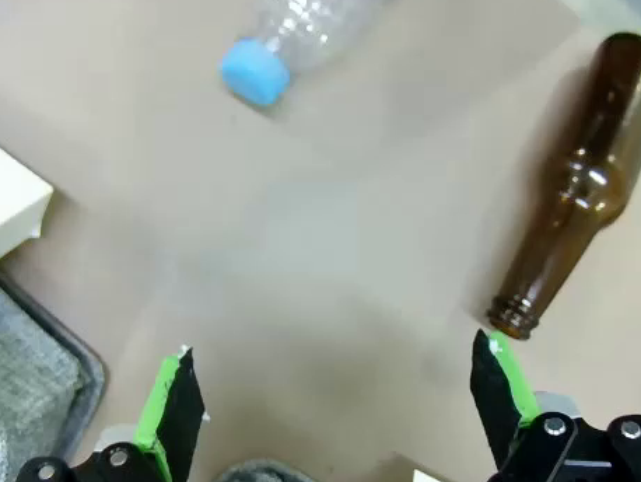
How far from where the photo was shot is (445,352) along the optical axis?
0.778 feet

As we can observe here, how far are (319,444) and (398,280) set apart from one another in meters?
0.088

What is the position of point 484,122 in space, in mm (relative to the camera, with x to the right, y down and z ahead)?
(87, -62, 255)

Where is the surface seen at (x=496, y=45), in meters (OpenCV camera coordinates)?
(0.099, -0.109, 0.262)

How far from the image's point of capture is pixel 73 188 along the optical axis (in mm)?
250

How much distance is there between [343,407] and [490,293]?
3.61 inches

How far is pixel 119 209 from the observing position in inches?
9.78

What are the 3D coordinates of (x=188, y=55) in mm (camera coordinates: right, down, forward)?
(-70, -100, 255)

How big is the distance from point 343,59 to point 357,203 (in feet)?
0.258

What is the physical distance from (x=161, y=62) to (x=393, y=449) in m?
0.233

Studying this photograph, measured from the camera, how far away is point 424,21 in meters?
0.263

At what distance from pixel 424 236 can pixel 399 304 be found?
0.036m

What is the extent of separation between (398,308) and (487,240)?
0.058m

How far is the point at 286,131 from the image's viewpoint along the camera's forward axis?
251 millimetres

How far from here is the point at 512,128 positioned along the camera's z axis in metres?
0.256

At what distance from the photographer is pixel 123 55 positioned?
0.255 metres

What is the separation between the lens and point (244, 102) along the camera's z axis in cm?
25.4

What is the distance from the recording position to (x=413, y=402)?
235mm
